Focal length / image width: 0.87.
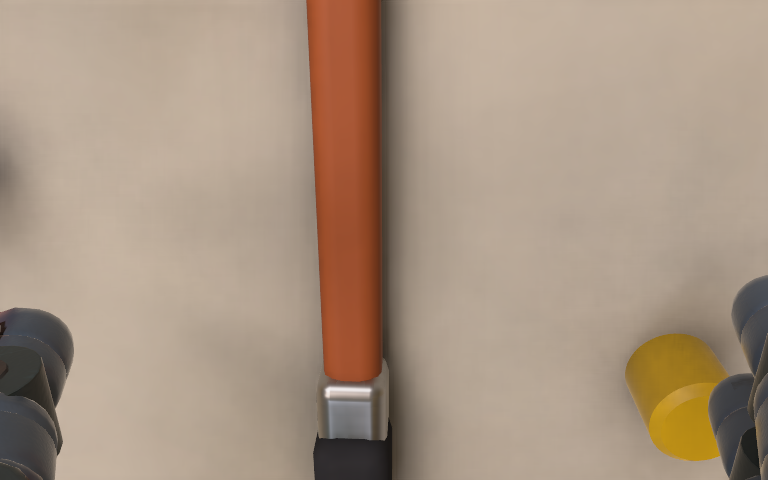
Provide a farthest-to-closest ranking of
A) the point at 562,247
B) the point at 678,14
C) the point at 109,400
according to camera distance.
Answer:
the point at 109,400 > the point at 562,247 > the point at 678,14

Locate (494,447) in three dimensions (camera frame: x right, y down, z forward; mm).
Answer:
(30, 56, 180)

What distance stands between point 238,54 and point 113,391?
9.8 cm

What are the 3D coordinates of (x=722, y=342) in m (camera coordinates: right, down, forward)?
(0.083, 0.025, 0.163)

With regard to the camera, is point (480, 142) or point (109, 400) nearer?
point (480, 142)

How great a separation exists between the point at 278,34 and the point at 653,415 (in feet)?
0.381

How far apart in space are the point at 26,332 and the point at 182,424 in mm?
81

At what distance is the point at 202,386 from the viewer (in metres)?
0.177

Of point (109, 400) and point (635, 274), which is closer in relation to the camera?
point (635, 274)

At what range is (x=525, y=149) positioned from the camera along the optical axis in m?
0.146

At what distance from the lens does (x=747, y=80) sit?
5.40 inches

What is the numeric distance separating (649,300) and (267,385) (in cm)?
9.8

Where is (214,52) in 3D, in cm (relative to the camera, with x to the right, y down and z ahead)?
(-3.6, -3.9, 14.0)

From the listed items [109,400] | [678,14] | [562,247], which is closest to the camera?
[678,14]

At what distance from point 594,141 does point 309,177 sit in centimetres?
6.3

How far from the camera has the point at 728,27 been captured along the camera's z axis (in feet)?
0.437

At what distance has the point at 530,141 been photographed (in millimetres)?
145

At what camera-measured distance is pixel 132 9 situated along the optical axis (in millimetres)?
138

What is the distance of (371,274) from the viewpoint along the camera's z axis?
0.481ft

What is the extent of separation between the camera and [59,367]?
0.109 m

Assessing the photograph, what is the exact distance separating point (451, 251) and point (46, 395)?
0.294 ft

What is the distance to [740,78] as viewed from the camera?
0.450 ft

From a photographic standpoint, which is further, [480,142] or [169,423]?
[169,423]
